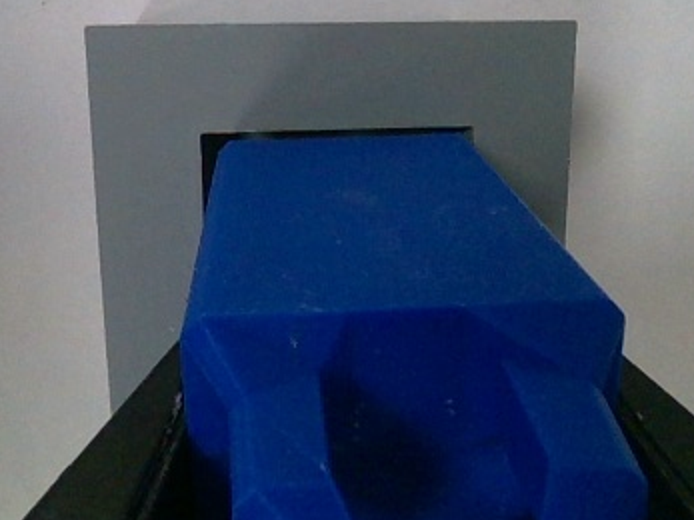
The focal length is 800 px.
point x=573, y=339 observed depth ... 8.3 cm
point-to-point distance point x=573, y=339–point x=577, y=507 ... 1.8 cm
point x=187, y=65 distance from point x=621, y=55 ... 15.0 cm
estimated depth of point x=577, y=507 ... 7.1 cm
